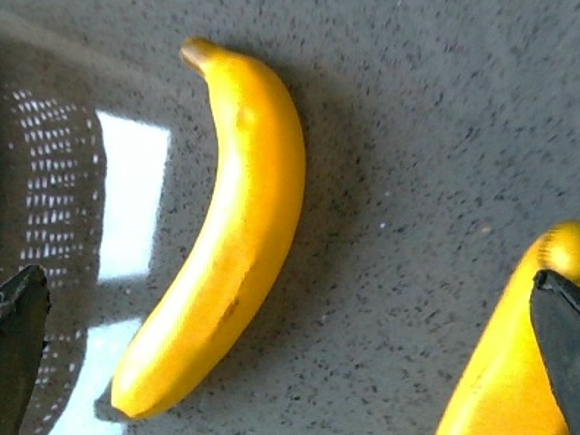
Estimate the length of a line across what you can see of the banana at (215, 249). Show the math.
Real size ≈ 16.1 cm
Edges: (185, 396), (255, 59)
Apparent size = √((255 - 185)² + (396 - 59)²) = 344 px
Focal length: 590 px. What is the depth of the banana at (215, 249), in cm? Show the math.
Distance = focal length × real size / apparent size = 590 × 16.1 / 344 = 27.6 cm
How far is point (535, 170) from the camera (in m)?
0.239
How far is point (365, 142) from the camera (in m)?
0.273
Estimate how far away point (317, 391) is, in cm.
26.7
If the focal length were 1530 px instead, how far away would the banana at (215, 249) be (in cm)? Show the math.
Distance = focal length × real size / apparent size = 1530 × 16.1 / 344 = 71.6 cm
